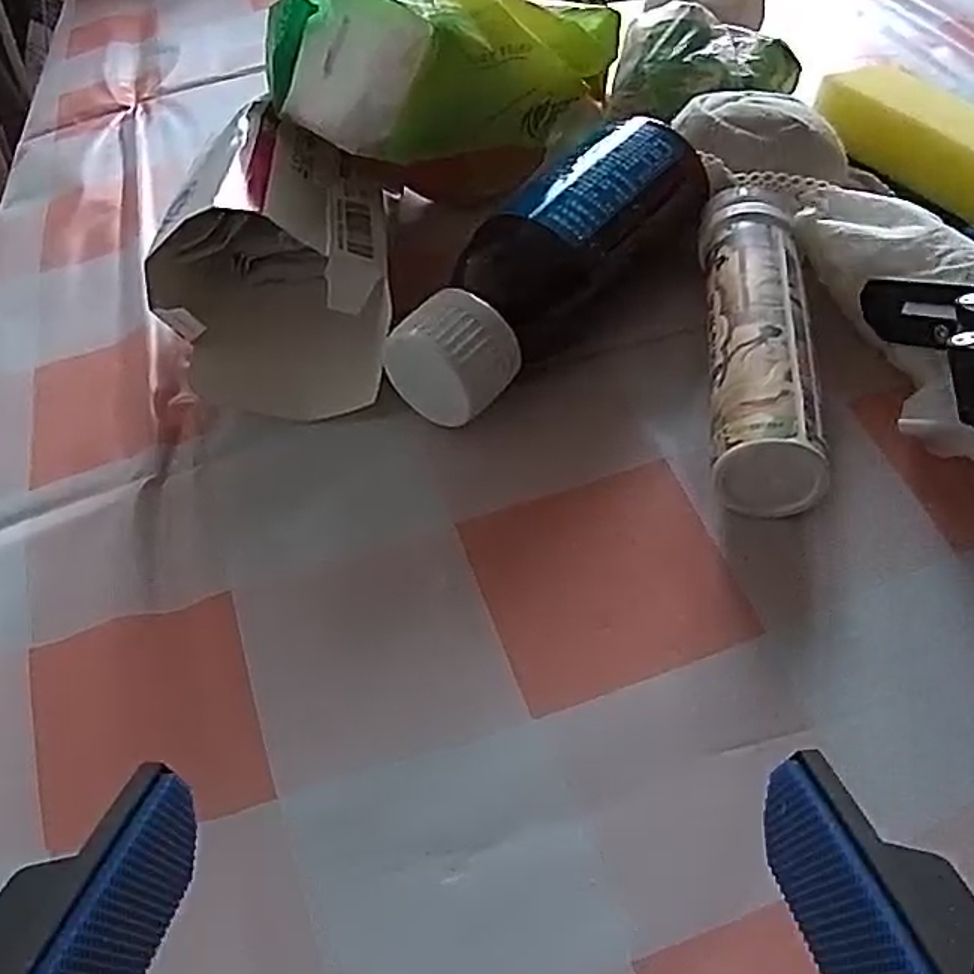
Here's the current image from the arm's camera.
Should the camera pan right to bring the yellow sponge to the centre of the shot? Yes.
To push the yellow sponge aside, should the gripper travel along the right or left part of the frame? Right.
